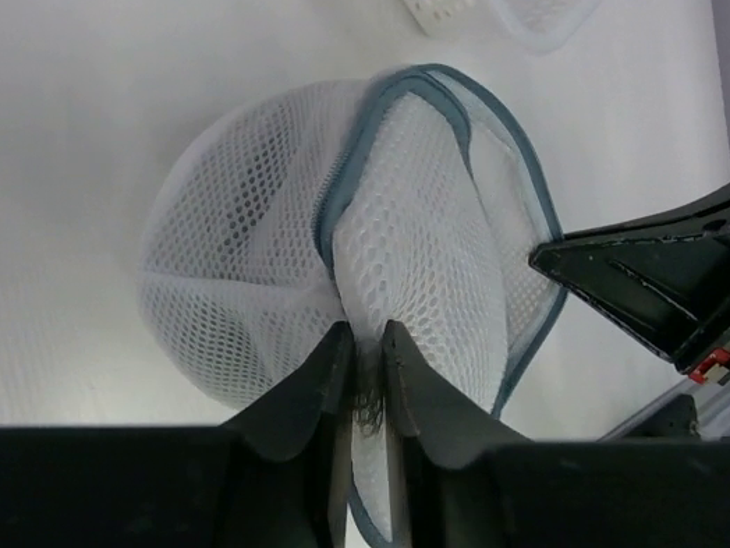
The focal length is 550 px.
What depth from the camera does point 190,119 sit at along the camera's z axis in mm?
316

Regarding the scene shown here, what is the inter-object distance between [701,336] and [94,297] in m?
0.30

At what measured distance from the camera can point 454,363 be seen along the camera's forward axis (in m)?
0.17

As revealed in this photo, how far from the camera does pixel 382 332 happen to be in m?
0.14

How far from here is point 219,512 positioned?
0.04 meters

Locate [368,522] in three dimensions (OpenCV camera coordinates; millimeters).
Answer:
(1, 72, 158)

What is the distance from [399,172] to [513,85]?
1.122 feet

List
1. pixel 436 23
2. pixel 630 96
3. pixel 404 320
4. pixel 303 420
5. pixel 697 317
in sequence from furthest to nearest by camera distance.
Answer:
pixel 630 96 → pixel 436 23 → pixel 697 317 → pixel 404 320 → pixel 303 420

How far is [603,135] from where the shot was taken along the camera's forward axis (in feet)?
1.69

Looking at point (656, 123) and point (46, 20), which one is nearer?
point (46, 20)

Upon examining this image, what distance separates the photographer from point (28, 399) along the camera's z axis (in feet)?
0.91

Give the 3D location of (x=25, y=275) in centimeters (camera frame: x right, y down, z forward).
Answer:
(-17.4, 0.1, 27.6)

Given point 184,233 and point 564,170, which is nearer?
point 184,233

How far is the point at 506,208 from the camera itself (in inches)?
10.31

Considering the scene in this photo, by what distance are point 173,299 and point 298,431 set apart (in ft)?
0.41

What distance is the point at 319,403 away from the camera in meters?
0.09

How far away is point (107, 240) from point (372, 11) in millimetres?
236

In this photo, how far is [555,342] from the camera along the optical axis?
48.9 centimetres

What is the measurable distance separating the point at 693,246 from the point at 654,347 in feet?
0.17

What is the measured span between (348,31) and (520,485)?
15.01 inches

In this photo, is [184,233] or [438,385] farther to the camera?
[184,233]

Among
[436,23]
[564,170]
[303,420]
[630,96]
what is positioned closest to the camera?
[303,420]

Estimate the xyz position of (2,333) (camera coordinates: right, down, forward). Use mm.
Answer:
(-183, 30, 271)
